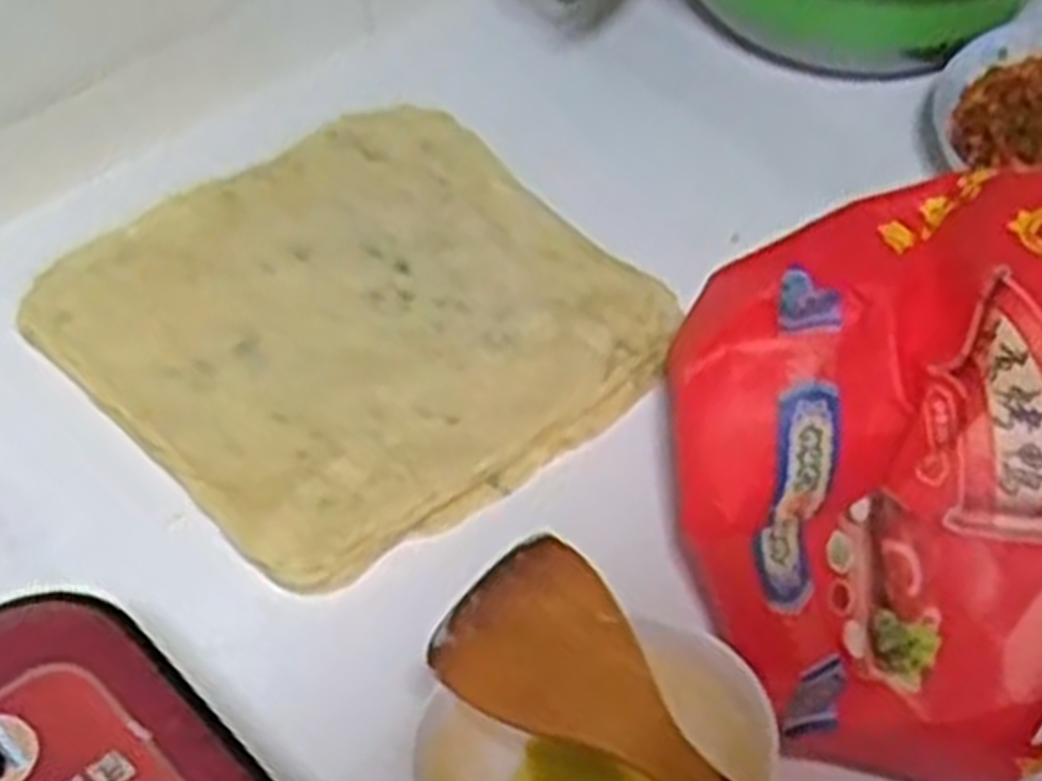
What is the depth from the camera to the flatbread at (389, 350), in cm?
72.2
